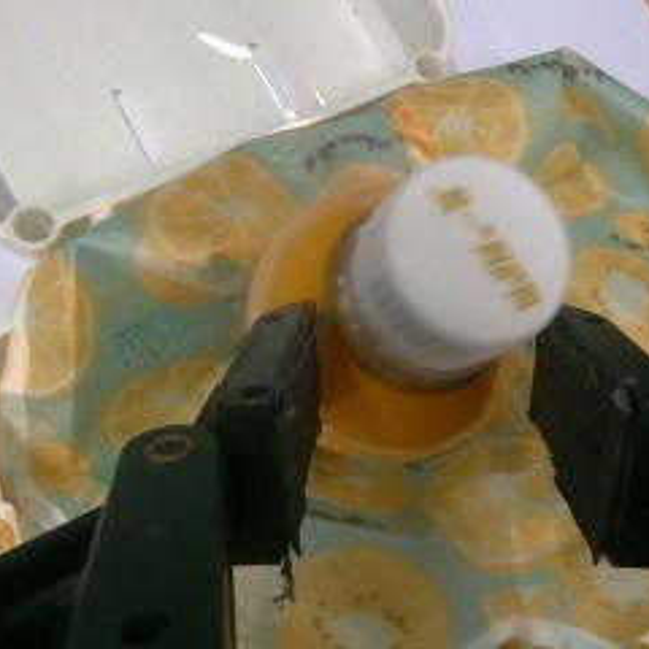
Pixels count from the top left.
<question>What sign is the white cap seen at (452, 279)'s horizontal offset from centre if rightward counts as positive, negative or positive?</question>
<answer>Positive.</answer>
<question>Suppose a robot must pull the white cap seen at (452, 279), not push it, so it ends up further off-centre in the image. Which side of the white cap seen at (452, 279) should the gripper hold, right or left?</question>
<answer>Right.</answer>
